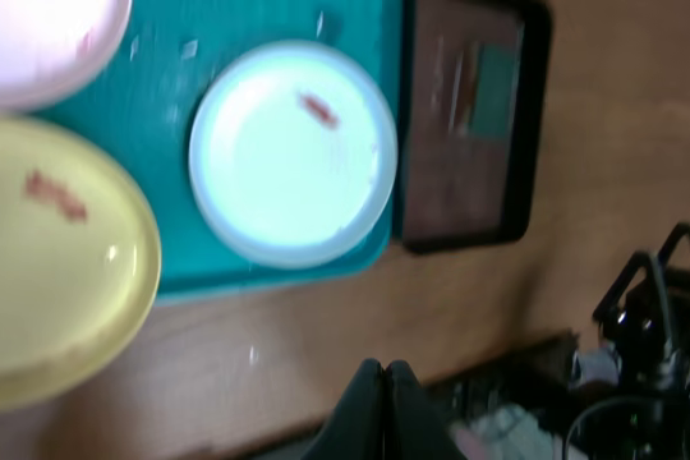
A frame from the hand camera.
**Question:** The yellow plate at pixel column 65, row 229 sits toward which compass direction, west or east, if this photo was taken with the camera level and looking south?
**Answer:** east

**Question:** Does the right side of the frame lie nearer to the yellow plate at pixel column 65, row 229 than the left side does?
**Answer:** no

